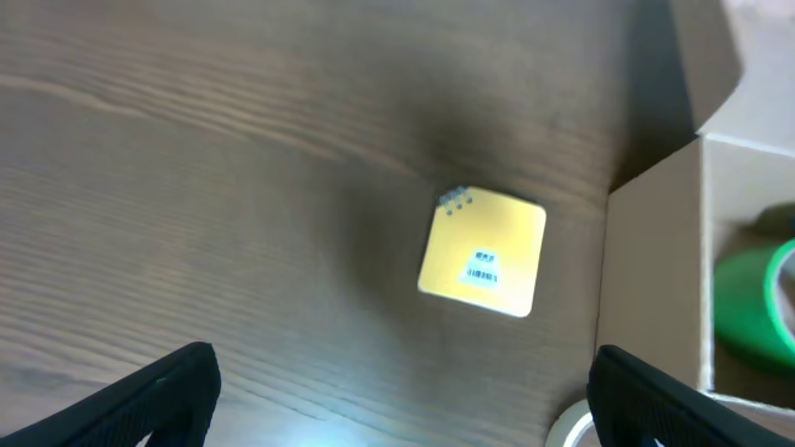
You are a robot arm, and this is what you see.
[request] Should you shift left or right to be lined up with the green roll at x=758, y=309?
[reply] right
[request] If the end effector wanted to touch the point at x=570, y=427, how should it shift along each of its own axes? Report lengths in cm. Round it. Say it as you would aloud.
[reply] right ten centimetres, down fifteen centimetres and forward nine centimetres
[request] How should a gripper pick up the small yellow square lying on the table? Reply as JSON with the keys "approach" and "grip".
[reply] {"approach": "from above, with the fingers on two opposite sides", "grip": "close gently on the edges"}
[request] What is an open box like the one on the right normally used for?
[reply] It is normally used for holding and storing things.
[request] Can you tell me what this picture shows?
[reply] A gripper's two dark fingers reach over a wooden surface with a small yellow square on it, next to an open box holding a round green object.
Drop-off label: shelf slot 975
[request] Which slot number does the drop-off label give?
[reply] The label gives slot 975.
[request] What depth would a depth sensor at the camera report for the green roll at x=758, y=309? Report lengths in cm. Round it. Say it as you would aloud.
[reply] twenty-four centimetres
